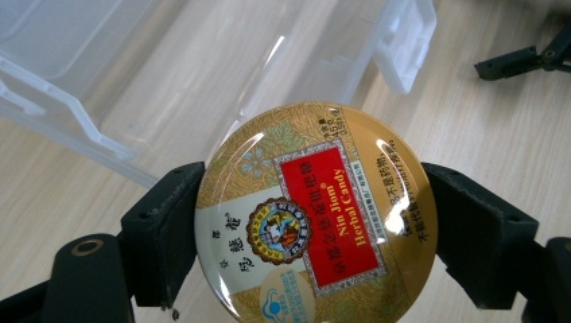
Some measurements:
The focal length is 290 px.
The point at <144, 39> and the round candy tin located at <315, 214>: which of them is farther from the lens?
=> That would be the point at <144, 39>.
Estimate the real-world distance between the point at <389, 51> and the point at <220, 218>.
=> That's roughly 146 mm.
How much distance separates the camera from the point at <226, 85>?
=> It's about 257 mm away.
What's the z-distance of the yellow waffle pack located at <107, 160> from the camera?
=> I can't see the yellow waffle pack here.
